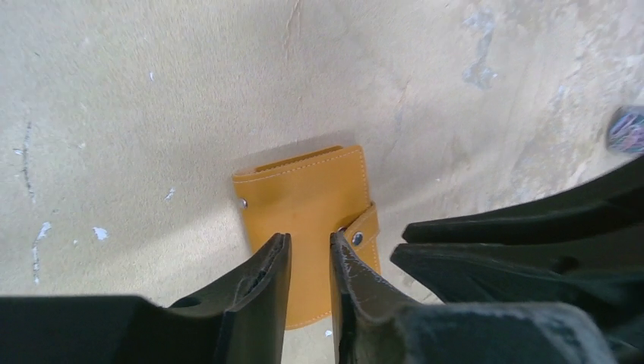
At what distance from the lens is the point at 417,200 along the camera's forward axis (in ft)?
0.824

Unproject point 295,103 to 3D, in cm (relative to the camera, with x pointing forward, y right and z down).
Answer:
(19.0, -1.8, -4.8)

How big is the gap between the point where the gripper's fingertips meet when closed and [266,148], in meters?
0.067

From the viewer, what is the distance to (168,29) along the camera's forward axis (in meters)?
0.153

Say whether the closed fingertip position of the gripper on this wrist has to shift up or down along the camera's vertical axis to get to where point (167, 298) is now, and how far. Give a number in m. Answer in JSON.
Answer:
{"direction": "down", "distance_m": 0.039}

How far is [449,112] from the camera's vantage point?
24.6 centimetres

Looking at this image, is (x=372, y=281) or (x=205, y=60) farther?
(x=205, y=60)

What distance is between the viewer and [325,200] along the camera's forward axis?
193mm

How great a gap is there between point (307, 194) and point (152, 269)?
0.093 m

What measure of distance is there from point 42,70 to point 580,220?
233 mm

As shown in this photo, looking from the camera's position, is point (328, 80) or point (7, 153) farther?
point (328, 80)

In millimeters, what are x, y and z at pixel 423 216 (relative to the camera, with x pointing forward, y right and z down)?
(258, 76, 25)

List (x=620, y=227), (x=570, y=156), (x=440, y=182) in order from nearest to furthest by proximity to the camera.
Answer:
(x=620, y=227)
(x=440, y=182)
(x=570, y=156)

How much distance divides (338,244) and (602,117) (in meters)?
0.379

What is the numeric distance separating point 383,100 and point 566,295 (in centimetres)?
14.5

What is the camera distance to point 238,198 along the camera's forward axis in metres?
0.185

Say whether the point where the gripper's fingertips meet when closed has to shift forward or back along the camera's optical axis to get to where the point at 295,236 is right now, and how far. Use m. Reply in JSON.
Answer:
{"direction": "forward", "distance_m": 0.043}

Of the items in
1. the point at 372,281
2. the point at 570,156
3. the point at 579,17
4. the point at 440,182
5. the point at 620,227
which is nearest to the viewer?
the point at 372,281

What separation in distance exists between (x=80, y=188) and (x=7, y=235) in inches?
1.35

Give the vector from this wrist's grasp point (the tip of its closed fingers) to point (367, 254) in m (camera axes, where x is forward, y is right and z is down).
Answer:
(0.066, 0.035, 0.020)

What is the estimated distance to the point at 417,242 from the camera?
18.3 centimetres

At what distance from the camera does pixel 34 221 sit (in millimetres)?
147

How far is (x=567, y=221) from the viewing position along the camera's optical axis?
0.444 ft

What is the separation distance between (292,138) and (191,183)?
0.202 feet

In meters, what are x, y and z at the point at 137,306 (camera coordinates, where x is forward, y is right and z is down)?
(0.035, -0.020, 0.013)

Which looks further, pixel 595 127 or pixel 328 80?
pixel 595 127

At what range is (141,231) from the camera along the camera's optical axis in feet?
0.551
